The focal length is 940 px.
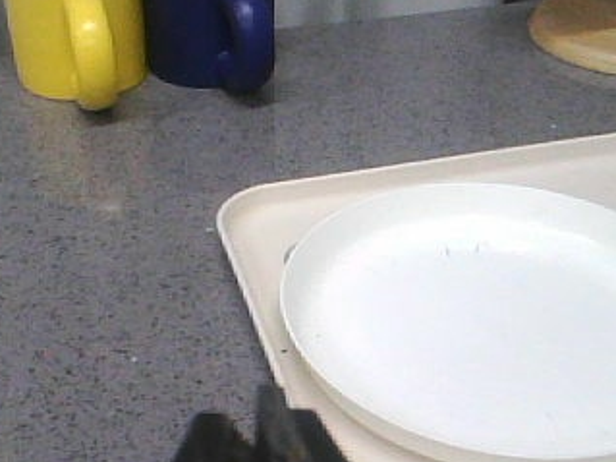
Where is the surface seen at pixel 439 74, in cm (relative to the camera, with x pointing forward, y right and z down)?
(64.0, 8.7, -10.4)

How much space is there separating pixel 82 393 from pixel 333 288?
4.86 inches

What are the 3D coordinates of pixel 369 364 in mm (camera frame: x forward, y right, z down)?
(392, 25, 55)

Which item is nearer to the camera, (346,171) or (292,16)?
(346,171)

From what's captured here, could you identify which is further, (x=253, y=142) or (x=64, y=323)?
(x=253, y=142)

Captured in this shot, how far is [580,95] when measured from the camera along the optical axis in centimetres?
61.1

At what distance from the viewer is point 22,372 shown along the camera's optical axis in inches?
15.32

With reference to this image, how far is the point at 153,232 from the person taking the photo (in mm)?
478

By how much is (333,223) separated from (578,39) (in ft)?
0.96

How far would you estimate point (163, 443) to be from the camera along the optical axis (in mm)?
357

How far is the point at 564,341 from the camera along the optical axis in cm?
40.5

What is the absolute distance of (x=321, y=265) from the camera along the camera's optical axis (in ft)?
1.45

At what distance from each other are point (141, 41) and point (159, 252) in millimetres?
209

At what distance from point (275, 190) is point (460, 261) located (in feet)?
0.34

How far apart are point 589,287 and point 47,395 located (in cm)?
24.4

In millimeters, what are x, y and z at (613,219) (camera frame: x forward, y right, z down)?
(456, 143, -5)

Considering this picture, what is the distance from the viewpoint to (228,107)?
23.66 inches

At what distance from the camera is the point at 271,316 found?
42.0 centimetres

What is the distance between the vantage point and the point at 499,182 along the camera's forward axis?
1.689 ft

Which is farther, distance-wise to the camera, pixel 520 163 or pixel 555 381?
pixel 520 163

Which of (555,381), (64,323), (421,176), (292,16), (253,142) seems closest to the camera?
(555,381)

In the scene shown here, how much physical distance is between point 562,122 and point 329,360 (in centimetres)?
26.4

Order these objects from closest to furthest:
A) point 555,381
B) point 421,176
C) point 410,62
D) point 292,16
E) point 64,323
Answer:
point 555,381 → point 64,323 → point 421,176 → point 410,62 → point 292,16
